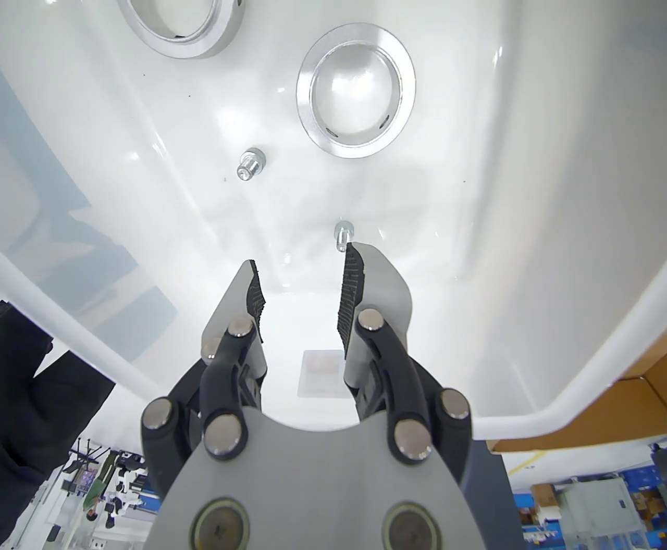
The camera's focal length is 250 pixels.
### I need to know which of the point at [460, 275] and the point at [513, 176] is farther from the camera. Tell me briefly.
The point at [460, 275], by depth.

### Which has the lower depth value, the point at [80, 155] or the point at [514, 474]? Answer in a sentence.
The point at [80, 155] is closest.

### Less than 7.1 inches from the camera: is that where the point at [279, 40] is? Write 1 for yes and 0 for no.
1

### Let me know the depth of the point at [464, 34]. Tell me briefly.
3.7 inches from the camera.

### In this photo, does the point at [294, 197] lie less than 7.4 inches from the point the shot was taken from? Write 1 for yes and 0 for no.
1

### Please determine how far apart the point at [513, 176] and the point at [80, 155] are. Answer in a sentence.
I'd say 9.6 inches.

